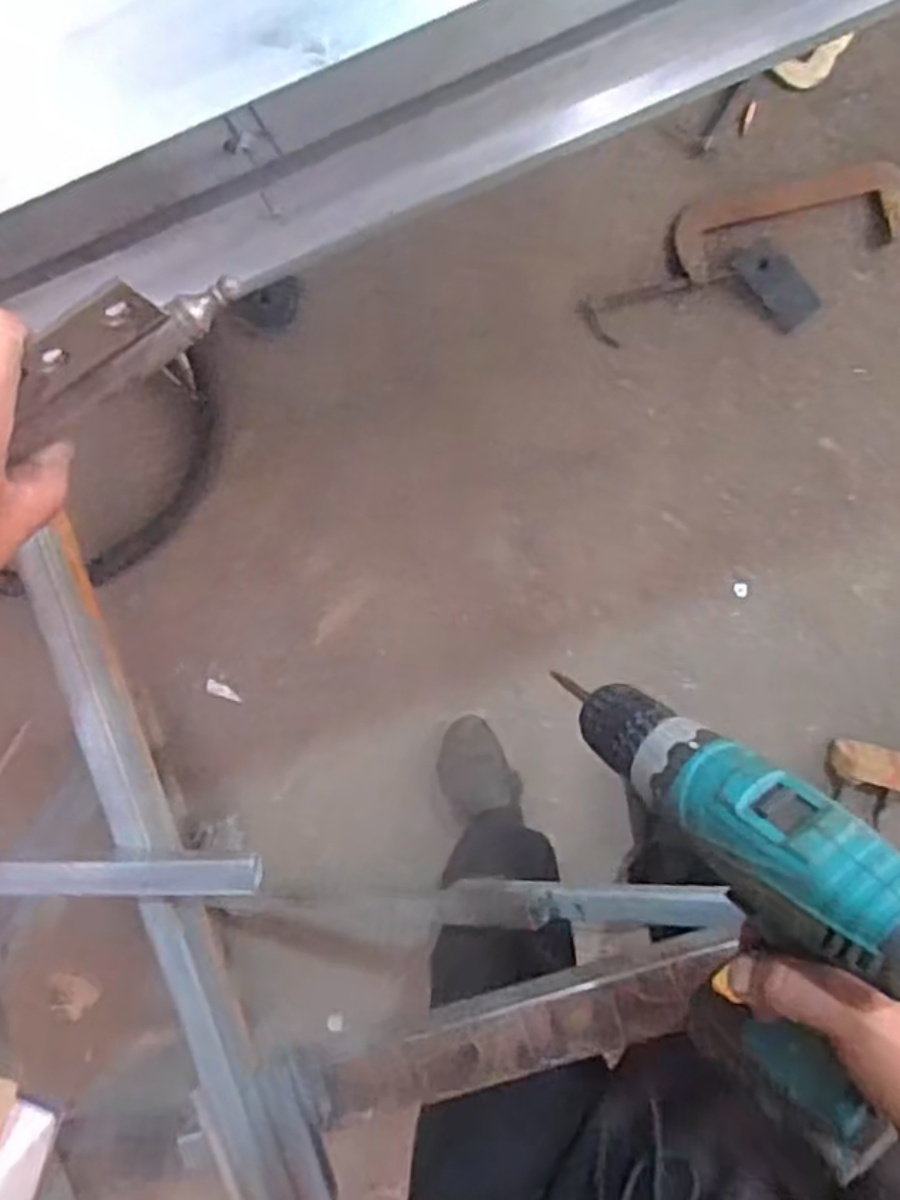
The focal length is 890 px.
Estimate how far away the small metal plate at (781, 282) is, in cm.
125.6
